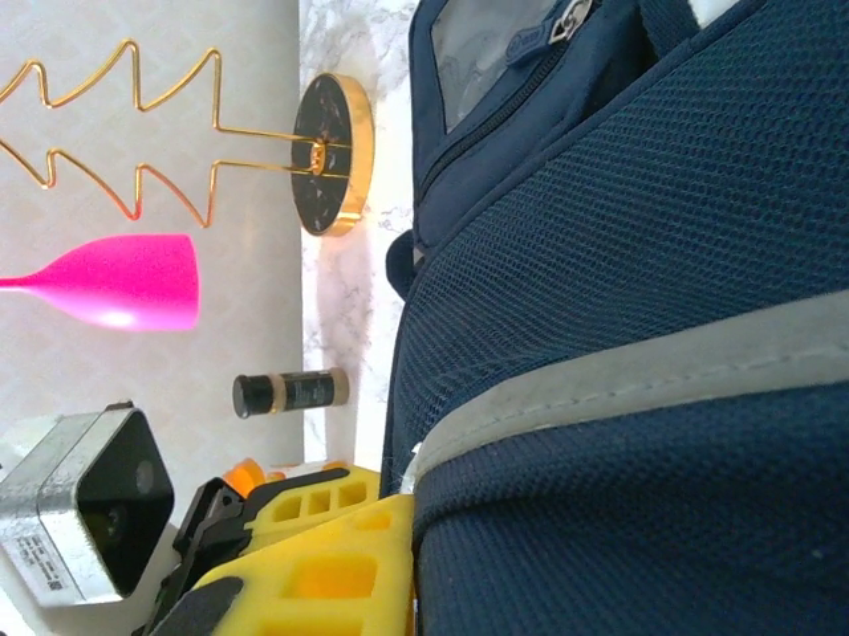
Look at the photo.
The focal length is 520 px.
Would rotating the camera to the right push the bag @ (x=620, y=265) further from the centre of view?
no

To get the bag @ (x=620, y=265) out of the picture by the shortest sideways route, do I slide it right or left?
right

